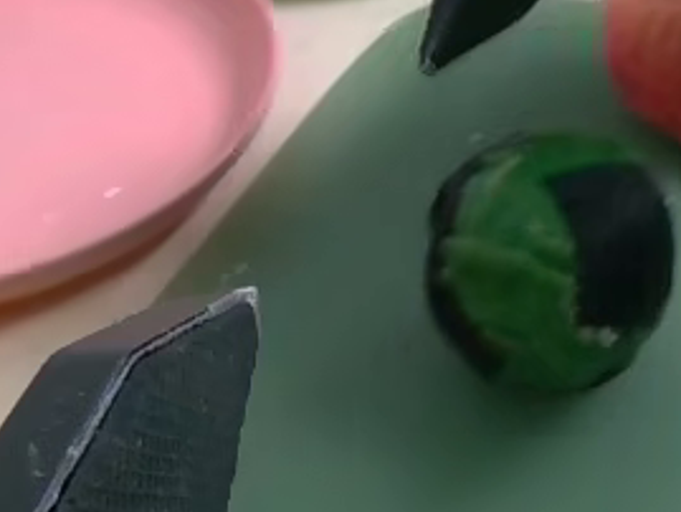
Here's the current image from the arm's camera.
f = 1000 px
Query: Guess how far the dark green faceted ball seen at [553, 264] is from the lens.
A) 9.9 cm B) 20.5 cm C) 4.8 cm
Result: B
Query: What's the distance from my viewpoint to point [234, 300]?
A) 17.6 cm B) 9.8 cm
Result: B
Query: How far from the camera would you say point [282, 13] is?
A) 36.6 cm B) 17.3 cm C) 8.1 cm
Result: A
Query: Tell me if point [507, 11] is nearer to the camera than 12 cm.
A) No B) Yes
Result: A
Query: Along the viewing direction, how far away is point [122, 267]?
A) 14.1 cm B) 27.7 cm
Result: B
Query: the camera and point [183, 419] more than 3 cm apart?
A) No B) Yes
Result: B
